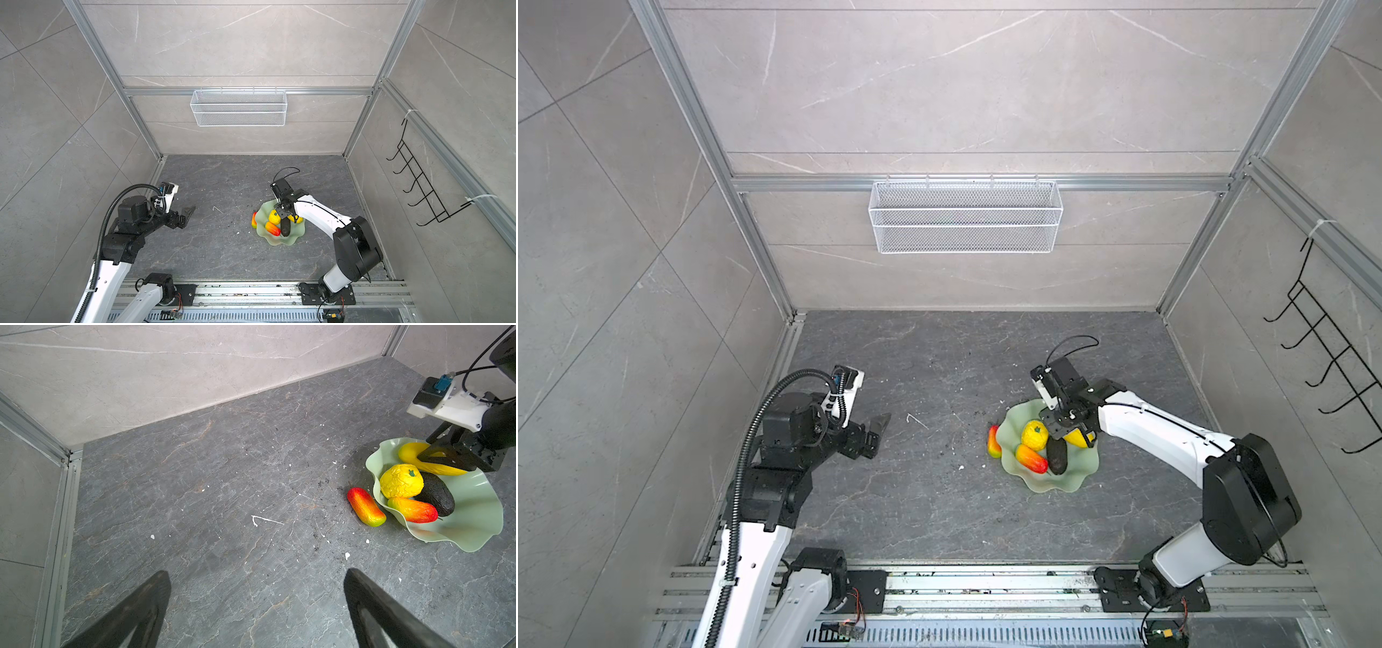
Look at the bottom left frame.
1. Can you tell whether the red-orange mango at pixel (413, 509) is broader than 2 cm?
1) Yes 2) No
1
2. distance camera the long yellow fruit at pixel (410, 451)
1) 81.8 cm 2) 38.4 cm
2
